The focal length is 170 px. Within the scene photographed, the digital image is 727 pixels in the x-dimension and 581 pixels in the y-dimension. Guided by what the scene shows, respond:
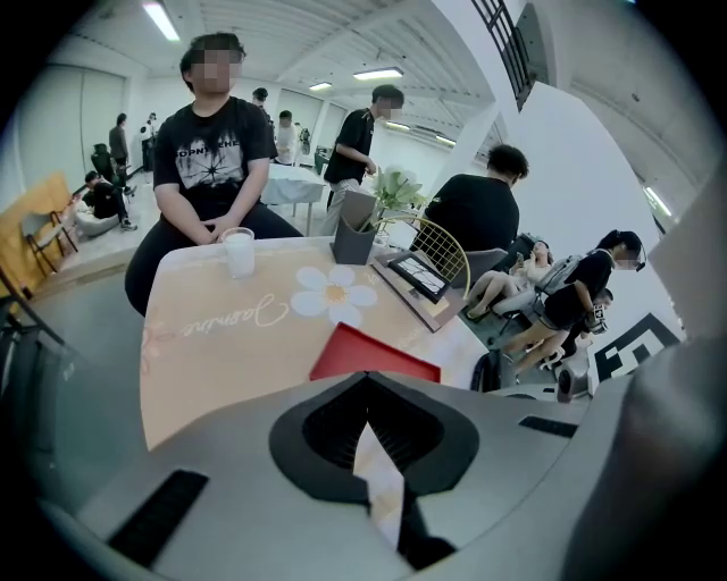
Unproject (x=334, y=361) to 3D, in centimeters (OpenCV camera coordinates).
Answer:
(-4.4, 10.5, 23.5)

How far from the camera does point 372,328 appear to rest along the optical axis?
1.010 feet

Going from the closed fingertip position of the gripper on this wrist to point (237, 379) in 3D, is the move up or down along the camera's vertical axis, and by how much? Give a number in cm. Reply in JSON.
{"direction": "down", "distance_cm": 6.0}

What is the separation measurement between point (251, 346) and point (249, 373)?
0.040 meters

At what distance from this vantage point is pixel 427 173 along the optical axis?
3.895 metres

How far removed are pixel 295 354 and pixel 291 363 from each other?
0.015 m

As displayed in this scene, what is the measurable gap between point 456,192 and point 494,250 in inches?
13.39

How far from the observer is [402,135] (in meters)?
3.915

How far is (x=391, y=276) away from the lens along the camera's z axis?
1.340ft

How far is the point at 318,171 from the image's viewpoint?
12.343 feet

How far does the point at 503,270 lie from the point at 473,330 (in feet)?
3.169

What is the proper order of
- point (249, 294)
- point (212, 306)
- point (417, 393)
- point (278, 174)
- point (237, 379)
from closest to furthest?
point (417, 393)
point (237, 379)
point (212, 306)
point (249, 294)
point (278, 174)

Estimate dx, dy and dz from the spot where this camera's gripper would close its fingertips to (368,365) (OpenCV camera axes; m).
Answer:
(-0.003, 0.064, 0.139)

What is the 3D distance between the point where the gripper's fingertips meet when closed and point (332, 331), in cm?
17.6

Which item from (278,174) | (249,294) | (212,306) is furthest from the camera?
(278,174)

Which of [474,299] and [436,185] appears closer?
[474,299]

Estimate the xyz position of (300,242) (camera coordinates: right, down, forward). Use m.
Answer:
(-0.167, -0.122, 0.420)

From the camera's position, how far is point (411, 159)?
4.010 metres

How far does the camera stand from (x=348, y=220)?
1.281ft

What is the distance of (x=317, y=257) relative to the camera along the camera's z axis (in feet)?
1.313

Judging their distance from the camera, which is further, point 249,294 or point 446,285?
point 446,285

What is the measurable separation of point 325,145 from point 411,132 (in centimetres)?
246.1

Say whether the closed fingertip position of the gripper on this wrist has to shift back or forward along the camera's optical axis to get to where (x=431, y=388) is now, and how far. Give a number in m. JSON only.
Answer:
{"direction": "back", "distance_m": 0.028}

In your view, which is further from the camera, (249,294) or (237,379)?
(249,294)

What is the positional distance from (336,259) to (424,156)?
518.5 cm

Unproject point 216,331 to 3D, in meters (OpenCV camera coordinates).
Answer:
(-0.214, 0.062, 0.198)

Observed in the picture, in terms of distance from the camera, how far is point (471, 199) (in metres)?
0.683
